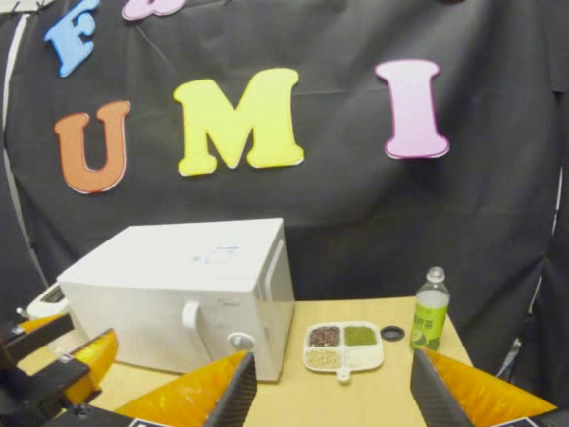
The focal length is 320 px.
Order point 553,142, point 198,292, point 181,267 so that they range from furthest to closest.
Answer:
1. point 553,142
2. point 181,267
3. point 198,292

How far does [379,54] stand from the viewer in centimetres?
70.2

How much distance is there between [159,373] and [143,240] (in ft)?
1.147

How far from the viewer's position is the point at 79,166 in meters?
0.880

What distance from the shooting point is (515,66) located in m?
0.600

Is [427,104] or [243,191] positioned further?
[243,191]

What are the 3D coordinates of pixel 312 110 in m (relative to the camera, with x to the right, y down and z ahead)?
(0.067, -0.306, 0.776)

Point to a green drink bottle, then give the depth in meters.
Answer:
(430, 311), 0.470 meters

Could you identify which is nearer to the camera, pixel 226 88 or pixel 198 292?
pixel 198 292

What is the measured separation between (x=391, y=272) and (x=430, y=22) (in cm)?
82.5

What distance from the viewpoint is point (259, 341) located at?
0.464m

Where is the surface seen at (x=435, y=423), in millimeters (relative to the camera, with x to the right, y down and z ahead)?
(57, 94, 86)

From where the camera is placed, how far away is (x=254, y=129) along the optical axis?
0.821 meters

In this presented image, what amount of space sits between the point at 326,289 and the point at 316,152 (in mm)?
443

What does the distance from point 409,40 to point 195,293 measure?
2.735ft

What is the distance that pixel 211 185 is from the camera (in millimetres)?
865

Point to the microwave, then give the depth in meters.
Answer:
[185, 292], 0.448 meters

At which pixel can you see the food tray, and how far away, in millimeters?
(343, 347), 572 millimeters

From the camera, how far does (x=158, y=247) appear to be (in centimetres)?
62.9

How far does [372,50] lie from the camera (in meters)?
0.701
